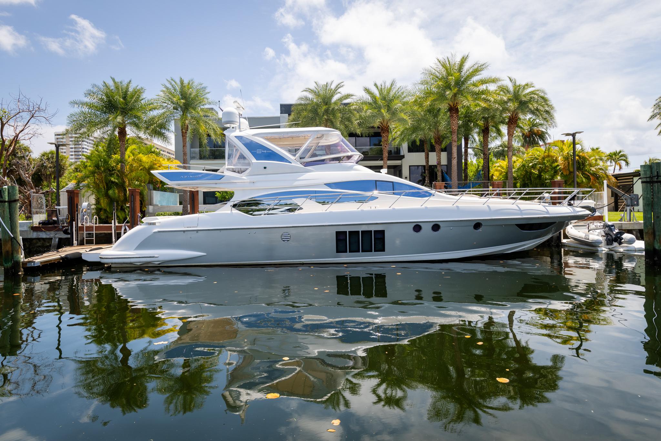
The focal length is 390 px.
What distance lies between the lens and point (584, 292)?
7.45 metres

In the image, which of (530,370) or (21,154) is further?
(21,154)

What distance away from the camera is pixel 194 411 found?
331 centimetres

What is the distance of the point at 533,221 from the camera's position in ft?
35.3

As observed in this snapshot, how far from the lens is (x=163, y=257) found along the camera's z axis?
36.0 ft

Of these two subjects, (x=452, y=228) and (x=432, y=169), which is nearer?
(x=452, y=228)

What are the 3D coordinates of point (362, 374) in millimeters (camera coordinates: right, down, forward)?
(330, 1575, 3969)

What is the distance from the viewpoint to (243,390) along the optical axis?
12.0ft

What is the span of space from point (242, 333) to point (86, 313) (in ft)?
11.4

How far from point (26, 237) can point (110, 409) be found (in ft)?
56.9

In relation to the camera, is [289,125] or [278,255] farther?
[289,125]

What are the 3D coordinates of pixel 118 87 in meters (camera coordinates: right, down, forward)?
(-12.59, -7.86, 22.95)

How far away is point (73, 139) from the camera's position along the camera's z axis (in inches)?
906

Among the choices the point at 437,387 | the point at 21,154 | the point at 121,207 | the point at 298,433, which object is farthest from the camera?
the point at 21,154

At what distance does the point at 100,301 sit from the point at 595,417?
8.28 meters

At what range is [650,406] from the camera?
3.28 m

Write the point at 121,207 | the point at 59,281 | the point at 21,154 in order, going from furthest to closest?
the point at 21,154 → the point at 121,207 → the point at 59,281

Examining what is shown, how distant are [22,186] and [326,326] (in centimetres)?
3888

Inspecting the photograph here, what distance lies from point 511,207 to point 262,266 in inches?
283

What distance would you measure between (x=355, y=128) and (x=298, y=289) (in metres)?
21.0

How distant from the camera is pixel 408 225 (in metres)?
10.7

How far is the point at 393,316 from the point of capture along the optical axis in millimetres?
6062

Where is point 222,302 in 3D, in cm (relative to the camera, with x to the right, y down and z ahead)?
(-202, 153, 727)
